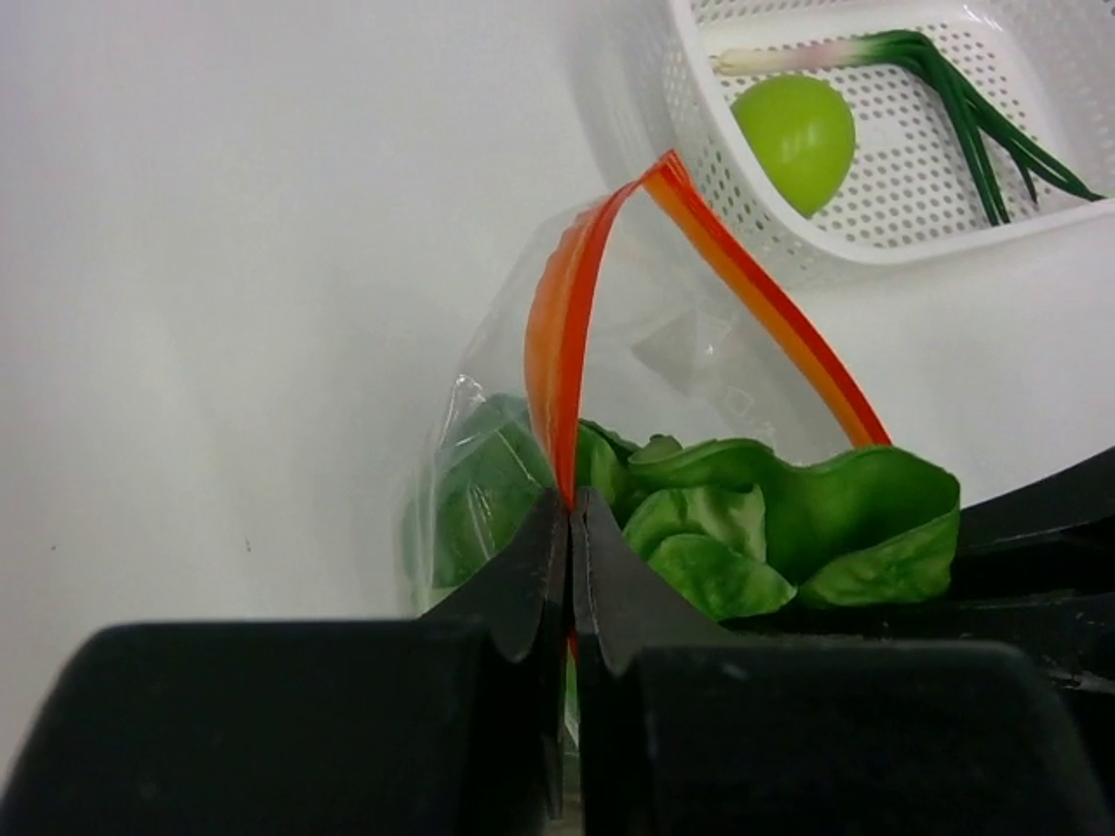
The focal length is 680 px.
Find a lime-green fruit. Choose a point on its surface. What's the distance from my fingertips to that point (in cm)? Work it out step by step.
Where the fingertips would meet: at (570, 507), depth ≈ 14.9 cm
Lime-green fruit: at (795, 121), depth ≈ 36.5 cm
Ahead = object depth − fingertip depth = 36.5 − 14.9 = 21.6 cm
Right of the fingertips ≈ 12.3 cm
Down from the fingertips ≈ -18.0 cm
Straight-line distance = √(ahead² + right² + down²) = √(21.6² + 12.3² + (-18.0)²) = 30.7 cm
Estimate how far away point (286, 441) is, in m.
0.347
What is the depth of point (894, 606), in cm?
13.8
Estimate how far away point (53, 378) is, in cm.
33.3
